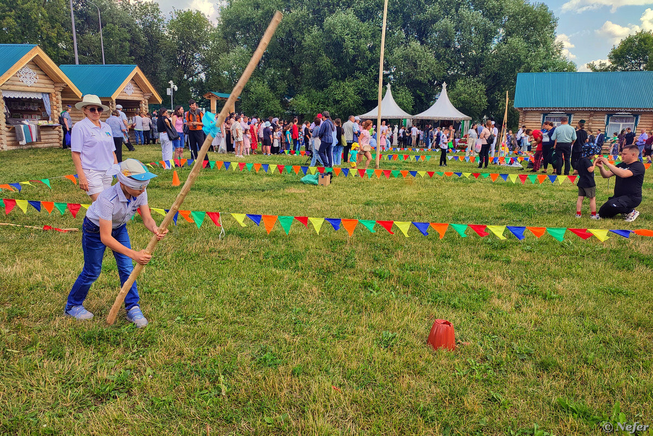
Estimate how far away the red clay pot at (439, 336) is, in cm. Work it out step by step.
Edge pixels: (437, 319), (437, 349)
Actual size: about 27.0 cm
Apparent size = 349 - 319 = 30 px
Focal length: about 410 px
Distance from the camera = focal length * actual size / apparent size = 410 * 27.0 / 30 = 369.0 cm
